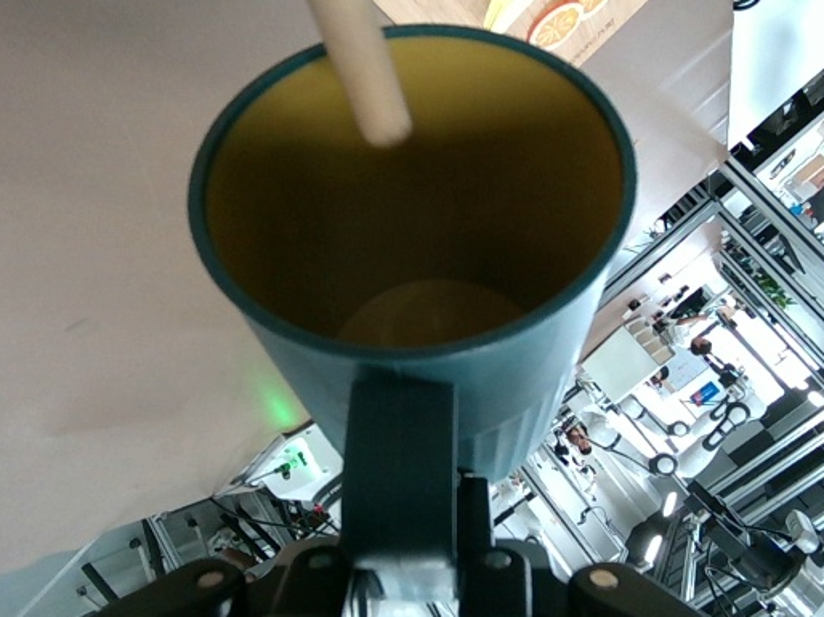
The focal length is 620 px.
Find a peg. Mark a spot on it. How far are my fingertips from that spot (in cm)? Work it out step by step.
Where the fingertips would meet: pixel (422, 535), depth ≈ 16.4 cm
Peg: pixel (340, 23), depth ≈ 10.3 cm
Forward = object depth - fingertip depth = 10.3 - 16.4 = -6.1 cm
Right of the fingertips ≈ -1.0 cm
Down from the fingertips ≈ -10.8 cm
Straight-line distance = sqrt(forward^2 + right^2 + down^2) = sqrt((-6.1)^2 + (-1.0)^2 + (-10.8)^2) = 12.4 cm
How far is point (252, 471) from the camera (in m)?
1.15
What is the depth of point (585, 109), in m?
0.12
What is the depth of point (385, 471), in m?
0.10
